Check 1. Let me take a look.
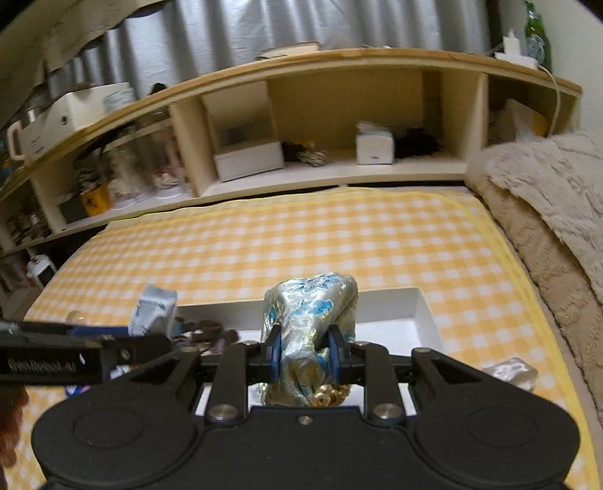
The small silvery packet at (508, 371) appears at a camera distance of 23.2 cm.
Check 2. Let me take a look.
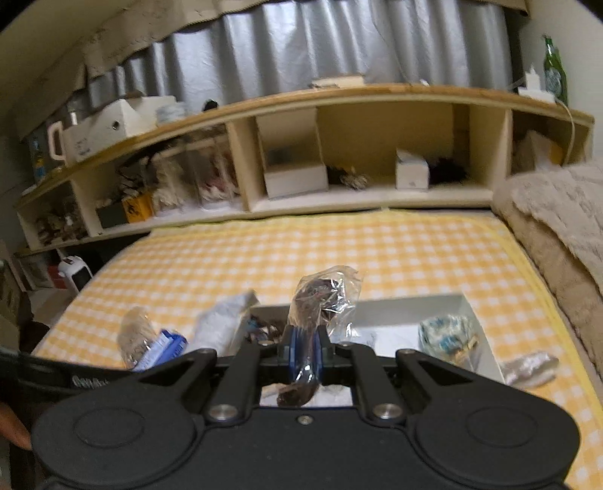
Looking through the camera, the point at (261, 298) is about 48.4 cm away.
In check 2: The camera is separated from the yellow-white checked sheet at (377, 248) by 55.0 cm.
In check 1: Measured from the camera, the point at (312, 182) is 63.0 cm away.
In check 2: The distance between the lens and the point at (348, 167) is 86.4 cm.
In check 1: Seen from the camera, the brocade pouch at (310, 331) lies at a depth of 11.2 cm.
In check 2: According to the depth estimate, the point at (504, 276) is 42.5 cm from the camera.
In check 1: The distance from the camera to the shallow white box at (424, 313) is 29.7 cm.
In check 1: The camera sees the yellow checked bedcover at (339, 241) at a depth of 47.5 cm.
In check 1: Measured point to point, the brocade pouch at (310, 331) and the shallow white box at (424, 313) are 22.9 cm apart.
